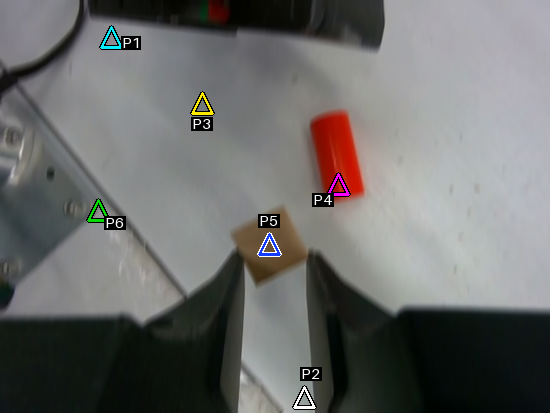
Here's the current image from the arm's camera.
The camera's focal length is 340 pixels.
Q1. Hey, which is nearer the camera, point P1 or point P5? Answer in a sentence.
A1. The closer one is point P5.

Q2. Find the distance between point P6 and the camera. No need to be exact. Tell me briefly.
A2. Somewhere near 9 in.

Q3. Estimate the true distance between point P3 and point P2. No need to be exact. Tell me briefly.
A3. Looks like 7 in.

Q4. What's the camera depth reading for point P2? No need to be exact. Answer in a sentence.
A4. The camera is 8 in from point P2.

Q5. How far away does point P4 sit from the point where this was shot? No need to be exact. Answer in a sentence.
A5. I'd estimate 7 in.

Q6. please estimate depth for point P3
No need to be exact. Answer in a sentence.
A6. The camera is 8 in from point P3.

